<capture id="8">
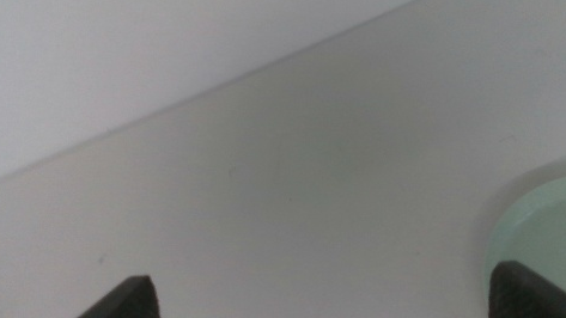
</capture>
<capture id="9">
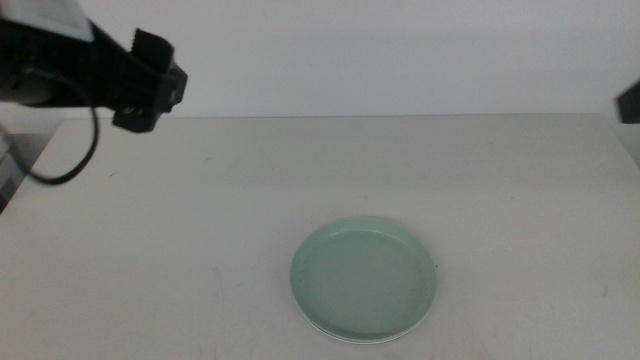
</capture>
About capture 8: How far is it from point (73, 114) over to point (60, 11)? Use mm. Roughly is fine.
The vector from point (73, 114) to point (60, 11) has a length of 130 millimeters.
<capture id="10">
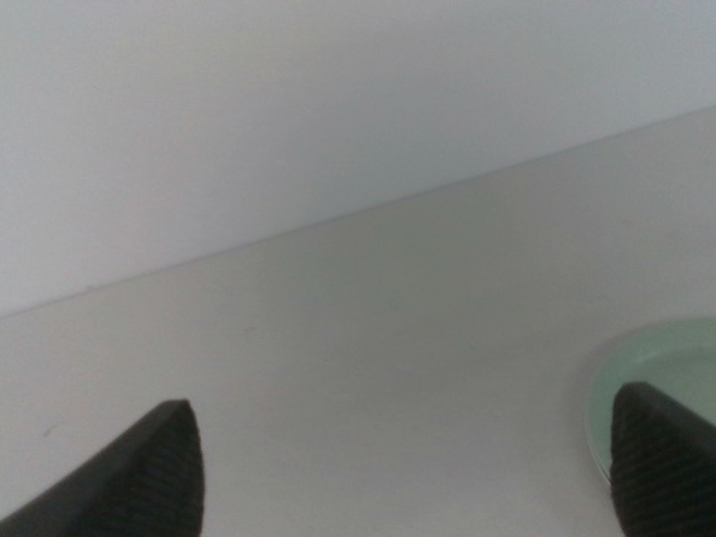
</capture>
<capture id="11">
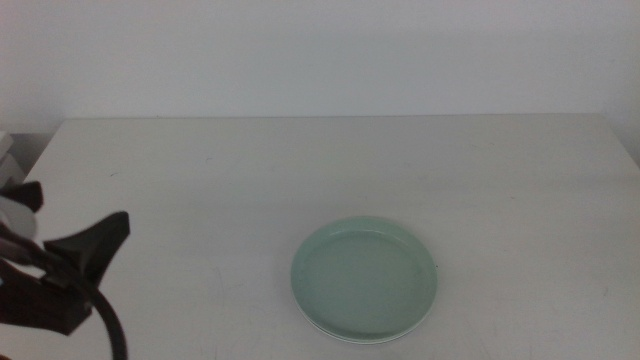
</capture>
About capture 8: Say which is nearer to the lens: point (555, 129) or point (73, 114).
Weighing point (555, 129) against point (73, 114) for camera distance, the nearer is point (555, 129).
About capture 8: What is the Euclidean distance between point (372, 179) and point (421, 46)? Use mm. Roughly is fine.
From point (372, 179) to point (421, 46) it is 183 millimeters.
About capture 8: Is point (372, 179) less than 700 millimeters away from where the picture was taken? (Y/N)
Y
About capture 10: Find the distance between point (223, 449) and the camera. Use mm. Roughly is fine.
Point (223, 449) lies at roughly 453 millimeters from the camera.
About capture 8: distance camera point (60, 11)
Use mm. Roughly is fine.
As far as I can tell, point (60, 11) is 497 millimeters from the camera.
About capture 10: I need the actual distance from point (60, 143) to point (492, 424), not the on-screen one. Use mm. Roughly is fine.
The segment joining point (60, 143) and point (492, 424) has a length of 389 millimeters.
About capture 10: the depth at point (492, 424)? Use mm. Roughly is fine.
The image puts point (492, 424) at a depth of 442 millimeters.
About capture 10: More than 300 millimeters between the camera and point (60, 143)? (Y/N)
Y
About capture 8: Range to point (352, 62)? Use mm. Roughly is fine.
Point (352, 62) is at a depth of 614 millimeters.
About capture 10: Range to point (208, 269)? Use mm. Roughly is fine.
Relative to the camera, point (208, 269) sits at a depth of 628 millimeters.
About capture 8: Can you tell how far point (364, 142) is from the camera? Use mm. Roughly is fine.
The depth at point (364, 142) is 549 millimeters.
